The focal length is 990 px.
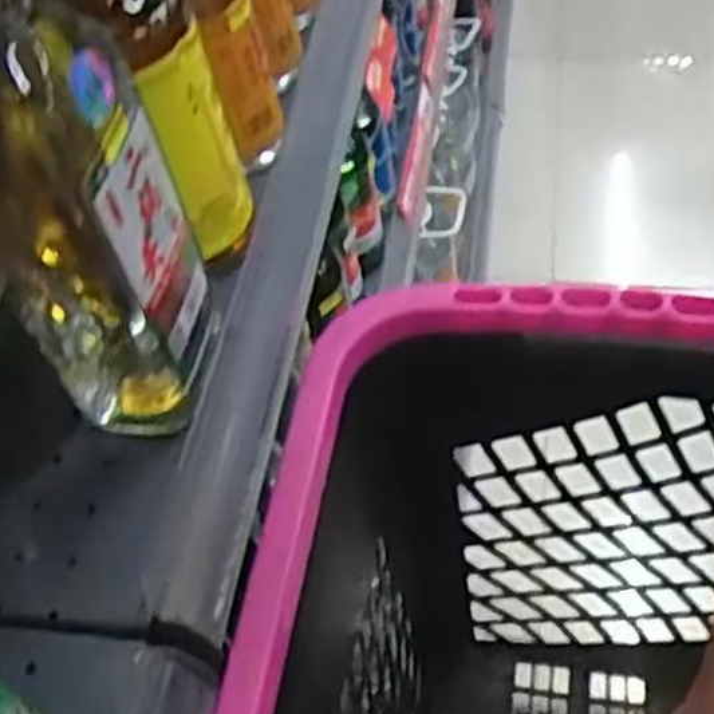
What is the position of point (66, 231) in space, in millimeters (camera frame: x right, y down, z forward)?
(-111, -48, 375)

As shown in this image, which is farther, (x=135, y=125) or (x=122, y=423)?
(x=122, y=423)

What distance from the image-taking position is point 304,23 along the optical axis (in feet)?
2.14

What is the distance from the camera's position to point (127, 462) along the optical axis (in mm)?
461

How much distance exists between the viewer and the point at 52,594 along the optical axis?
1.364 ft

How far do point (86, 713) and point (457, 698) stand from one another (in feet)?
1.79

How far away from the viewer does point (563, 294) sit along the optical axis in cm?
57.8

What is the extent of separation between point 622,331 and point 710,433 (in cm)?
10.2

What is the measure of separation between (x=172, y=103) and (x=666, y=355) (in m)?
0.33

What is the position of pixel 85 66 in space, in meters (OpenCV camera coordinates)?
(-0.099, -0.106, 0.357)

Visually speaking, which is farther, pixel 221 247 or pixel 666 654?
pixel 666 654

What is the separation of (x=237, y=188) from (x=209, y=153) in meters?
0.03

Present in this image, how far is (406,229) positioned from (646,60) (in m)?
1.29

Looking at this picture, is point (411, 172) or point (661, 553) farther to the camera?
point (411, 172)

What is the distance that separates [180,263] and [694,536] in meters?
0.46

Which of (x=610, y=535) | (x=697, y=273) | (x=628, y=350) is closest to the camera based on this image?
(x=628, y=350)

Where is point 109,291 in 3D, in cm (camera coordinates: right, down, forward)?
(-10.0, -2.6, 39.7)

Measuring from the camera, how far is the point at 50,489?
0.45 m

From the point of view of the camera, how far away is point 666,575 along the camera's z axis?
764 mm

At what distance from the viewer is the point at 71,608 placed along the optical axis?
412mm

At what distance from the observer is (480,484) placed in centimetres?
72.5

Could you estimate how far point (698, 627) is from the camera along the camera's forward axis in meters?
0.81

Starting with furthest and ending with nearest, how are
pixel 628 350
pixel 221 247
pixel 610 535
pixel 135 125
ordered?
pixel 610 535
pixel 628 350
pixel 221 247
pixel 135 125
